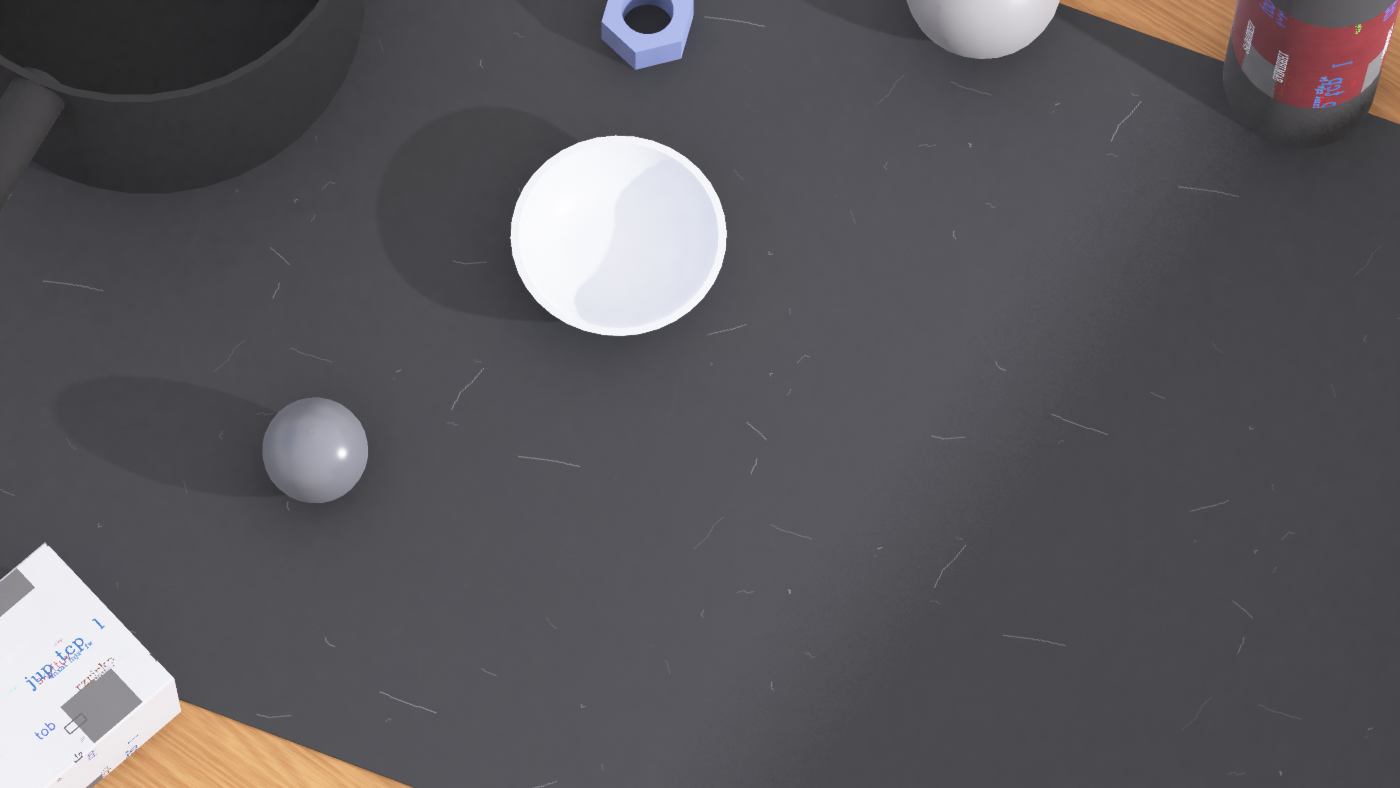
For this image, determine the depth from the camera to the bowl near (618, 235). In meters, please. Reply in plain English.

Looking through the camera, the bowl near (618, 235) is about 2.43m away.

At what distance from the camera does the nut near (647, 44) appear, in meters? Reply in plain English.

Measured from the camera, the nut near (647, 44) is 2.44m away.

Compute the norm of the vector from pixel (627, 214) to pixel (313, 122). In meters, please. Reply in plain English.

Straight-line distance, pixel (627, 214) to pixel (313, 122): 0.13m.

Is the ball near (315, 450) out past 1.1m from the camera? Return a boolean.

True

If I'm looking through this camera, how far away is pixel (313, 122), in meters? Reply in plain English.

From where the picture was taken, pixel (313, 122) is about 2.44m away.

